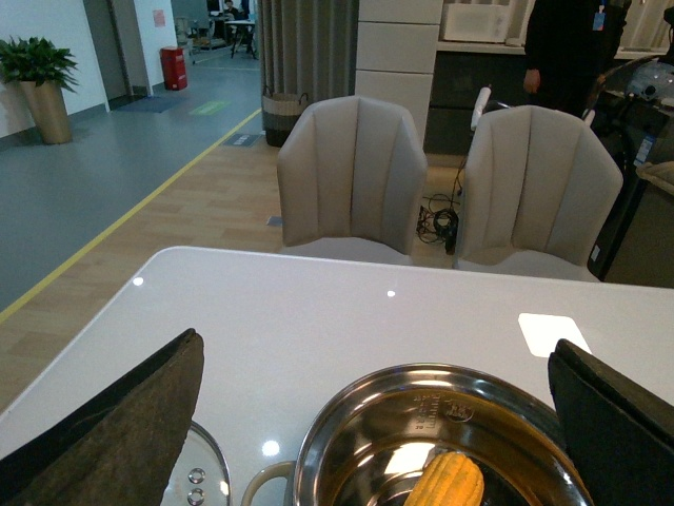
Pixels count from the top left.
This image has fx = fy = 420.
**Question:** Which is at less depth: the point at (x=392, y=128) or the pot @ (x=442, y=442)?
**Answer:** the pot @ (x=442, y=442)

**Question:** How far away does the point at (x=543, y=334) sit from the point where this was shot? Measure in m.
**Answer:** 0.649 metres

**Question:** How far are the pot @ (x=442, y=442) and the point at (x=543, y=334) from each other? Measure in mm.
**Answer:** 331 millimetres

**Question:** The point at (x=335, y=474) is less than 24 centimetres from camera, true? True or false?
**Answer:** false

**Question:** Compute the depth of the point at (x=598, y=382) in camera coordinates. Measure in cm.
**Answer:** 8.3 centimetres

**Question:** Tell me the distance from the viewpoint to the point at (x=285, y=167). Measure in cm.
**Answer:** 133.9 centimetres

